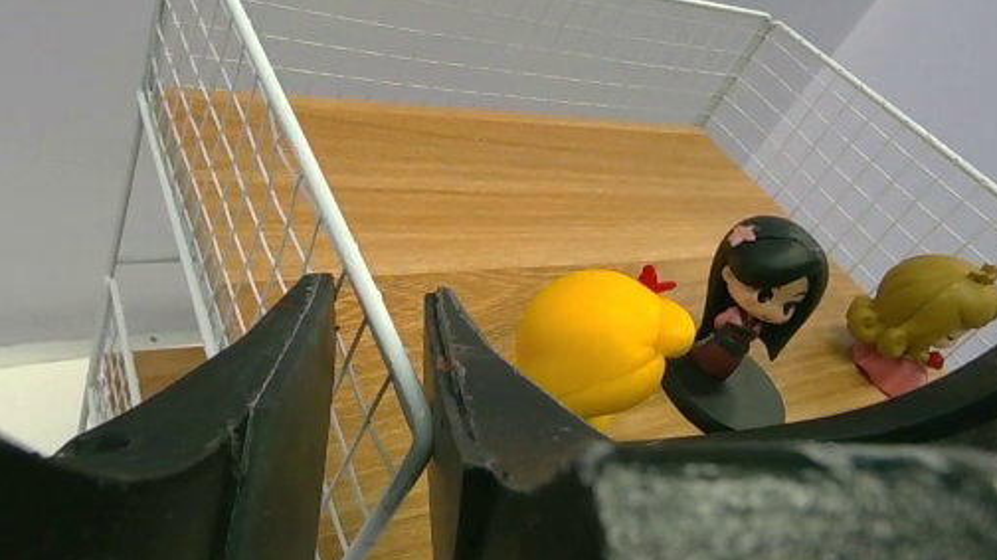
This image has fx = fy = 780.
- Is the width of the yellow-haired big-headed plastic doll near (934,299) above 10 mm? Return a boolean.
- true
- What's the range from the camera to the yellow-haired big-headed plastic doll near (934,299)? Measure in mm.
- roughly 273 mm
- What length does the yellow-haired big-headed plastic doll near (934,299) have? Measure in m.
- roughly 0.054 m
